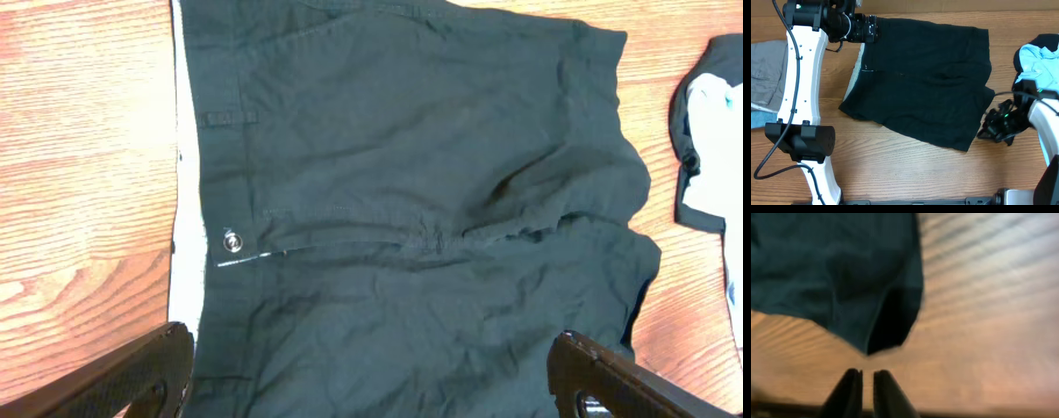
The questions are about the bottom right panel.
- the shorts near x=765, y=229 side-to-side offset from the jaws: 60 millimetres to the left.
- the shorts near x=765, y=229 along-axis offset from the gripper tips: 91 millimetres.
- required vertical TCP shift to the shorts near x=765, y=229, wrist frame: 30 millimetres up.
